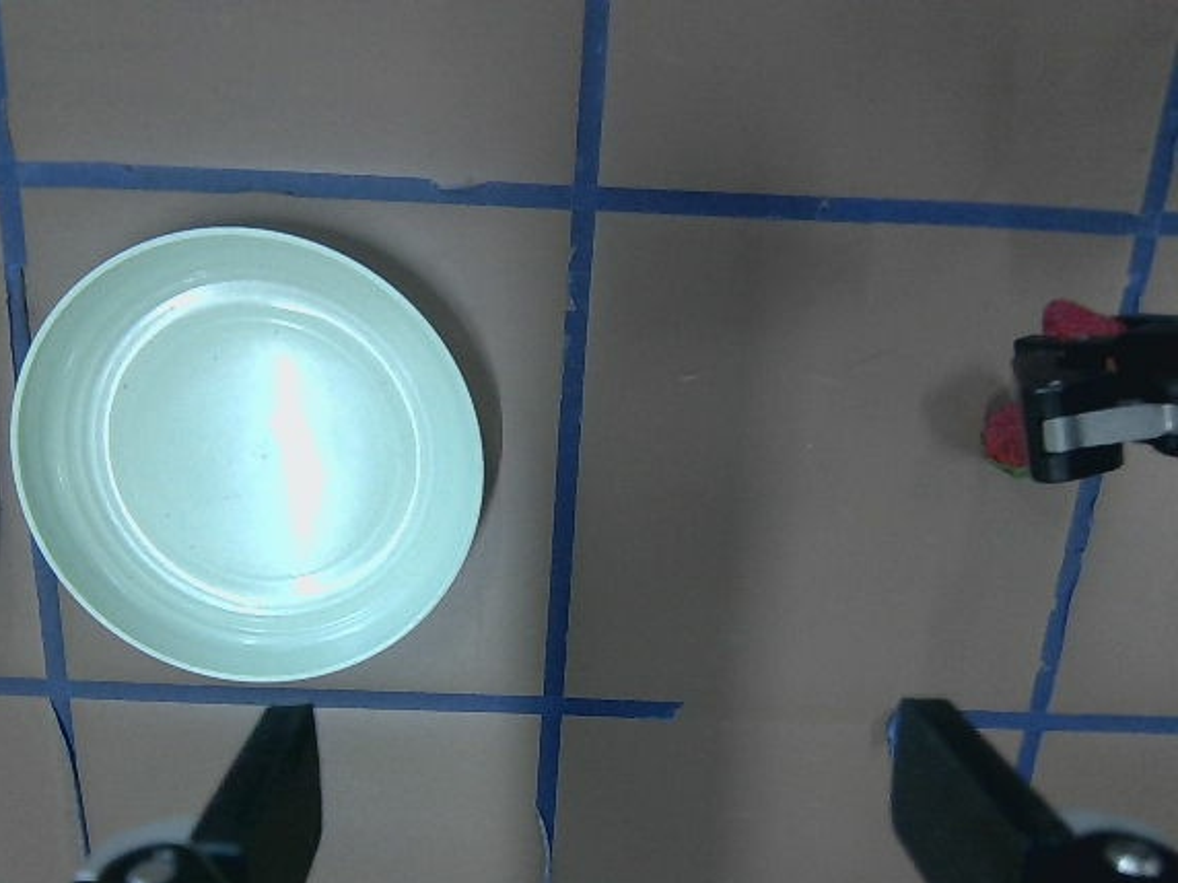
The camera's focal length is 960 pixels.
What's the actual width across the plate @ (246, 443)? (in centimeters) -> 19.6 centimeters.
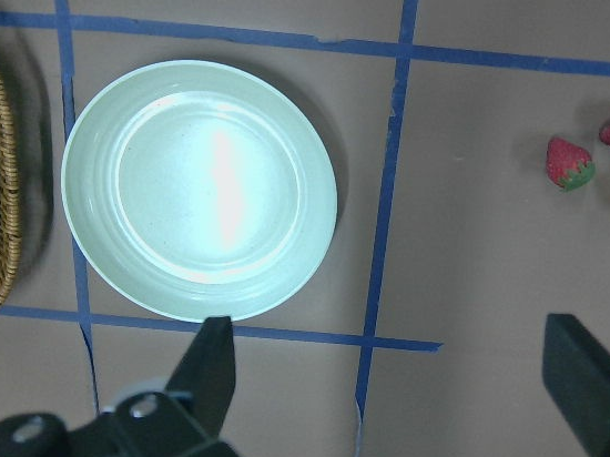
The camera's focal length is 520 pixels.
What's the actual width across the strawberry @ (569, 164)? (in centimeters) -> 3.3 centimeters.
